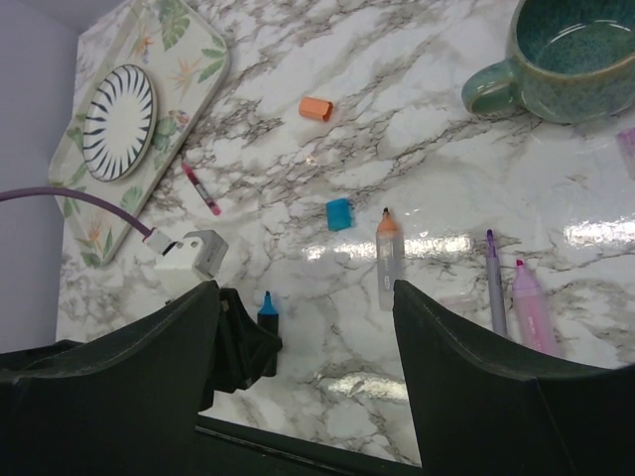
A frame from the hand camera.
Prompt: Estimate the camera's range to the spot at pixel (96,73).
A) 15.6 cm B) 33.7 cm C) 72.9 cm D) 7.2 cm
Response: C

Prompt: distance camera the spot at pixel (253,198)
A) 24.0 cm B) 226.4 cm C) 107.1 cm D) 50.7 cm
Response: D

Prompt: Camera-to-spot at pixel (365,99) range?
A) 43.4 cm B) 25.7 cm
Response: A

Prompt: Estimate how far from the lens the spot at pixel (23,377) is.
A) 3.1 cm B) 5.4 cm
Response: B

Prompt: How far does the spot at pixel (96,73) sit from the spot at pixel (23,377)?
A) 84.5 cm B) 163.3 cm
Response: A

